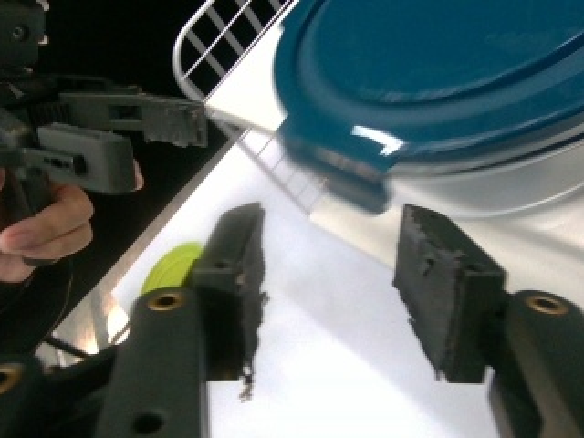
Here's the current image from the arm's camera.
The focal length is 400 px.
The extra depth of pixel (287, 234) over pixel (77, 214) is 22 centimetres.
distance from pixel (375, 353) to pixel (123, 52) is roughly 106 centimetres
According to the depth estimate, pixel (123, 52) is 107 centimetres from the camera.
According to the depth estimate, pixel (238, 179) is 58 centimetres from the camera.
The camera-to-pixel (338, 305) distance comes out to 40 centimetres.
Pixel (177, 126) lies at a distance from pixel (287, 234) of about 27 centimetres.
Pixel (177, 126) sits 22 centimetres from the camera.
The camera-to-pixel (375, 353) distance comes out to 36 centimetres.
